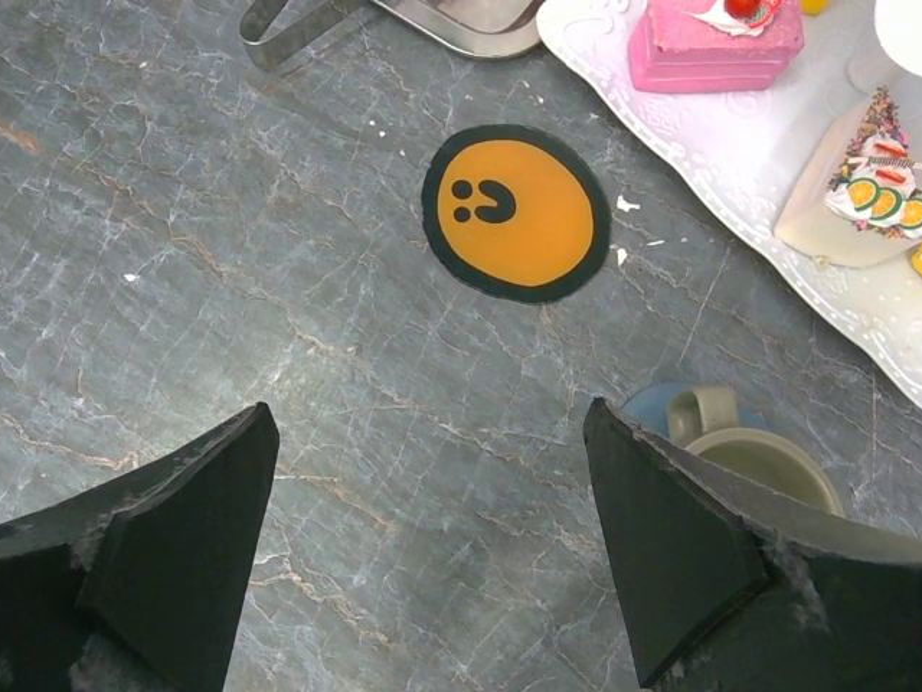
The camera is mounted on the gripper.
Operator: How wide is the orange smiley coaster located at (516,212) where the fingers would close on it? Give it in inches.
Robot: 3.4
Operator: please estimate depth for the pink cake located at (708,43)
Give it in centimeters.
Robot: 26.3
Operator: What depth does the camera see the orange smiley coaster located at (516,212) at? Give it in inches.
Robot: 11.2
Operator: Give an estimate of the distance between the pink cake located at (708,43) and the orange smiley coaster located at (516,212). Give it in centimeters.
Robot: 10.6
